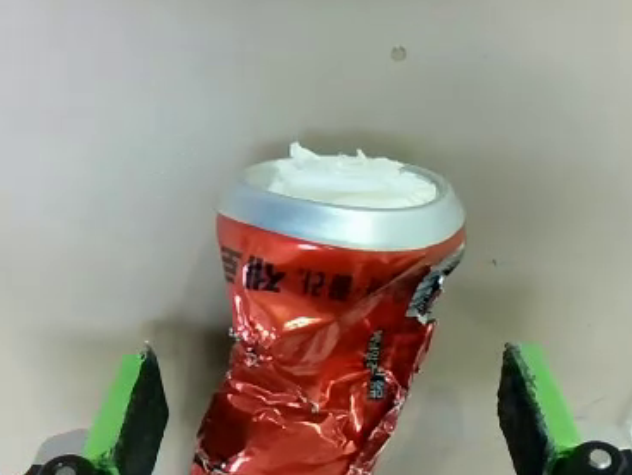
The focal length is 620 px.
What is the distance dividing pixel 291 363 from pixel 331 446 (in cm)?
2.5

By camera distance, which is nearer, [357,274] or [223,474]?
[357,274]

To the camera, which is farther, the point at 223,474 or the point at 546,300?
the point at 546,300

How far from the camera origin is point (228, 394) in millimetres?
135

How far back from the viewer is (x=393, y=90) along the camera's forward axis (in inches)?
6.01

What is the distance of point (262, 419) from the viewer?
0.435 feet

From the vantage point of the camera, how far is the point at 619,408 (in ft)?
0.628

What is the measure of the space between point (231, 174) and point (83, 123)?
0.040m

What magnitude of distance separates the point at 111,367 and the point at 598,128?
152 millimetres

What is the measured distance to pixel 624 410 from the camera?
0.630ft

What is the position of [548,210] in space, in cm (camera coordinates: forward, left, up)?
(16.7, -6.5, 0.7)

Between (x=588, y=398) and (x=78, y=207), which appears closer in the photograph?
(x=78, y=207)

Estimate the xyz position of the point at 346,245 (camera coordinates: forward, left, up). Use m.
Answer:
(0.112, -0.006, -0.001)

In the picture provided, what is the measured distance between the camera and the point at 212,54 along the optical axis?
0.476 feet

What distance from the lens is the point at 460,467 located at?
189mm

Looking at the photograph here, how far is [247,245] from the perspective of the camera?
0.115 metres

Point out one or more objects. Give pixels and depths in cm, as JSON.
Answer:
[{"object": "crushed red can", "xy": [341, 276], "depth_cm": 11.5}]

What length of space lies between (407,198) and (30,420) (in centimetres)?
12.9
